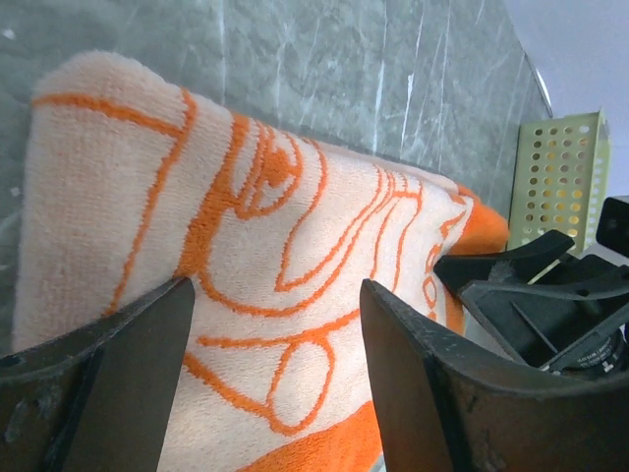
The distance from the camera to pixel (221, 110) is 137 millimetres.
Straight-line distance, pixel (554, 220) to pixel (35, 230): 546 millimetres.
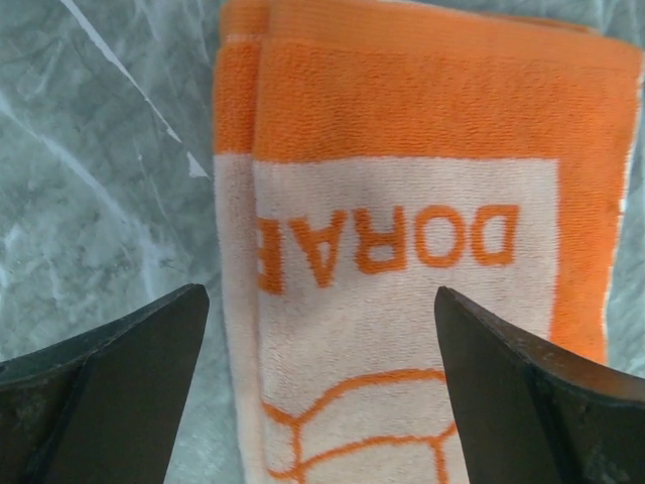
The distance from the camera to pixel (358, 36) is 151 millimetres.
Straight-line distance, pixel (604, 244) to pixel (358, 36): 153 millimetres.
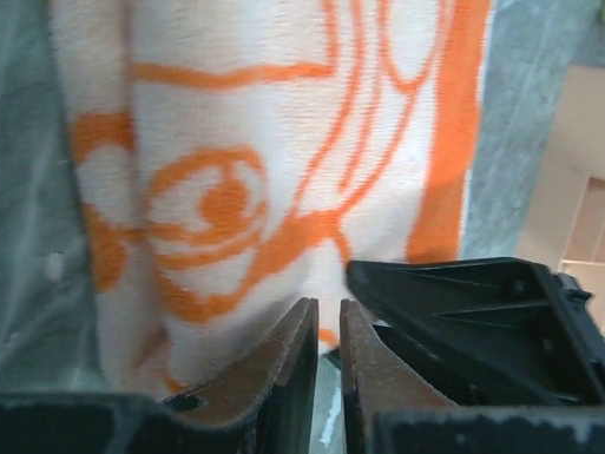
The distance from the camera to pixel (264, 435) is 69 millimetres.
Straight-line distance, pixel (54, 107) to pixel (264, 435): 85 millimetres.
